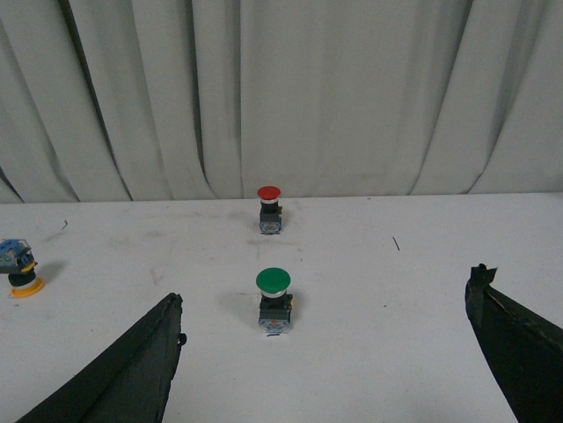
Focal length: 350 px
Estimate the distance that separates the yellow button @ (x=18, y=270) and point (x=317, y=86). [cm] Leave out the unit.

50.5

Can you tell how far the yellow button @ (x=18, y=270) is from the camera in cm? Leave out the unit.

45.4

How much distance separates the camera from point (x=353, y=24) in cm? Leave out the unit.

51.8

What's the distance from my viewpoint to point (x=471, y=19) in cm? Leave out the unit.

51.2

